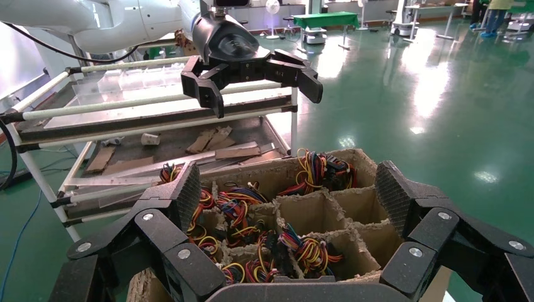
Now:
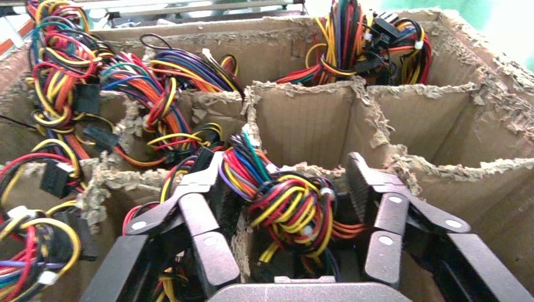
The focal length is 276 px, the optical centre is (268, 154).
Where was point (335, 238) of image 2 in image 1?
[330, 262]
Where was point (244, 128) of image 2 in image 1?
[278, 220]
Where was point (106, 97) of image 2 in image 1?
[205, 213]
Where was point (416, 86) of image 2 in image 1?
[351, 189]
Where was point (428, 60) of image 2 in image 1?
[354, 173]
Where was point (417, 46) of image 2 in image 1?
[347, 171]
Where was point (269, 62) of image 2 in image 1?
[276, 181]
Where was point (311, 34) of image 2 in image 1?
[296, 166]
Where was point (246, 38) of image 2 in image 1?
[264, 172]
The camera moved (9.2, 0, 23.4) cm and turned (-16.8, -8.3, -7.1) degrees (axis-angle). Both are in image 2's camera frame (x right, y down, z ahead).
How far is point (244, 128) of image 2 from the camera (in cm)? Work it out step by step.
Same point in image 1: (278, 220)
Lens distortion: small
Corrected for the turn = (278, 220) rotated by (16.8, 8.3, 7.1) degrees = (315, 141)
Parallax in x = 315 - 244 = 71 px
Pixels from centre = 315 - 268 = 47 px
Depth = (focal length × move right - pixels from centre × move ahead) / parallax = (276 × 9.2 - 47 × 23.4) / 71 = (2539.2 - 1099.8) / 71 = 1439.4 / 71 = 20.3 cm
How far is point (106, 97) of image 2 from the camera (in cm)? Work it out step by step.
Same point in image 1: (205, 213)
Lens distortion: small
Corrected for the turn = (205, 213) rotated by (16.8, 8.3, 7.1) degrees = (245, 125)
Parallax in x = 245 - 106 = 139 px
Pixels from centre = 245 - 268 = -23 px
Depth = (focal length × move right - pixels from centre × move ahead) / parallax = (276 × 9.2 - (-23) × 23.4) / 139 = (2539.2 - (-538.2)) / 139 = 3077.4 / 139 = 22.1 cm
